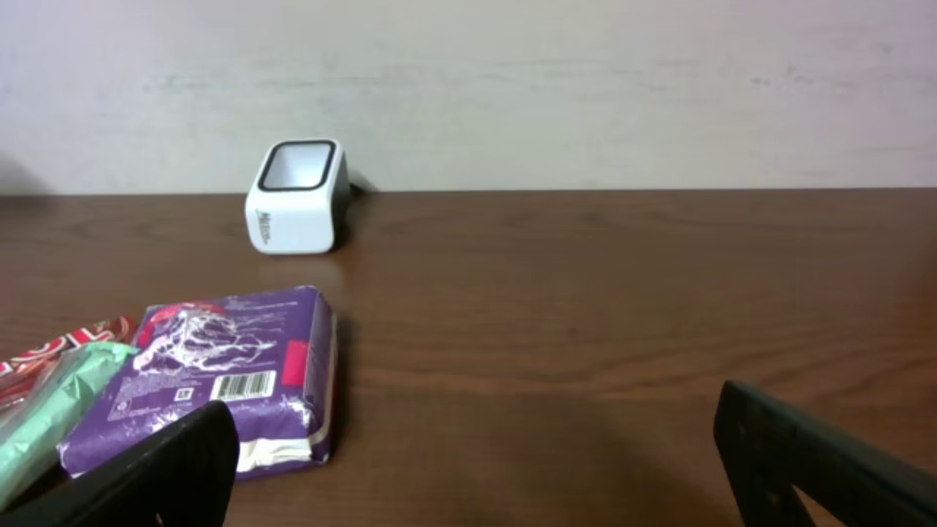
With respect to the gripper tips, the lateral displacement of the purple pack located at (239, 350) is 0.134 m to the left.
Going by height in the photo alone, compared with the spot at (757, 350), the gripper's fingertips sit lower.
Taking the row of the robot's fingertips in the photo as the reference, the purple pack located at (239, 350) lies above it.
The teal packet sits 0.277 m from the camera.
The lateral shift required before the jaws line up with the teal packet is 0.246 m to the left.
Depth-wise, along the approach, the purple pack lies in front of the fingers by 0.160 m.
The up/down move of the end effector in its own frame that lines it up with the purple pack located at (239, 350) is 0.093 m down.
